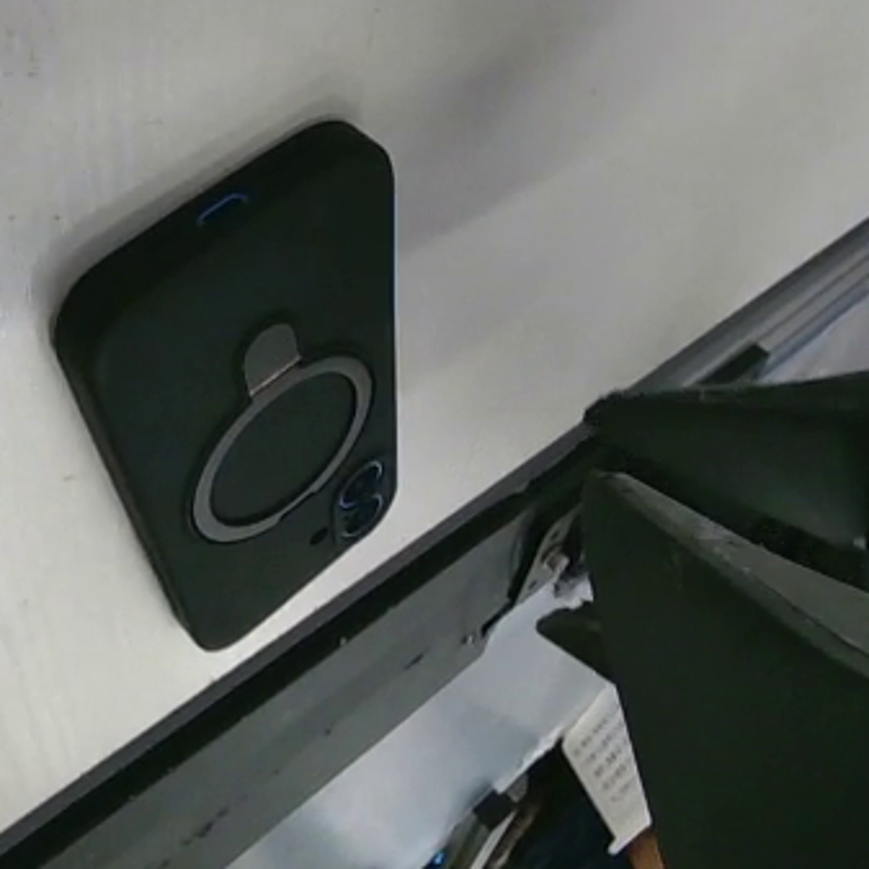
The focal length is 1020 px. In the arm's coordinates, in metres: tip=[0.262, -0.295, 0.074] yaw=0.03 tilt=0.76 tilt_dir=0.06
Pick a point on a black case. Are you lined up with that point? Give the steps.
Black case: at (225, 346)
Going straight down, the gripper lands at: (87, 318)
Offset right in the picture ≈ 0.024 m
Offset up in the picture ≈ -0.022 m
Picture right, in the arm's axes = (cos(yaw), sin(yaw)) = (cos(0.03), sin(0.03)) = (1.000, 0.030)
Picture up, in the arm's axes = (-sin(yaw), cos(yaw)) = (-0.030, 1.000)
Move = offset right × picture right + offset up × picture up = 0.024 × (1.000, 0.030) + (-0.022) × (-0.030, 1.000) = (0.025, -0.021) m
Goal = tip + move = (0.262, -0.295) + (0.025, -0.021) = (0.287, -0.316) m
Distance to move = √(0.025² + (-0.021)²) = 0.033 m
Lined up (within 0.02 m)? 0.033 ≥ 0.02, so no
